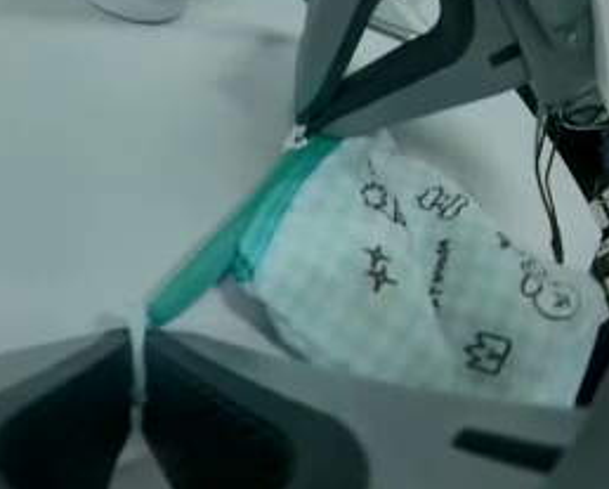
### i need the depth for the spot at pixel (310,171)
Reply in plain English.
About 6.0 inches from the camera.

### Are the camera and the teal zipper at pixel (234,239) more than 10 inches apart?
No

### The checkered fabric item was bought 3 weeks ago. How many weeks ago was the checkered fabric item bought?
It was bought 3 weeks ago.

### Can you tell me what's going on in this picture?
Two robot grippers are holding the ends of the teal edge of a pale checkered fabric pouch with black doodles on a white surface.

### I'm wondering how far the teal zipper at pixel (234,239) is from the pouch at pixel (414,272). Reply in plain English.
~2.7 inches

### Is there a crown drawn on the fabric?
Yes, there is.

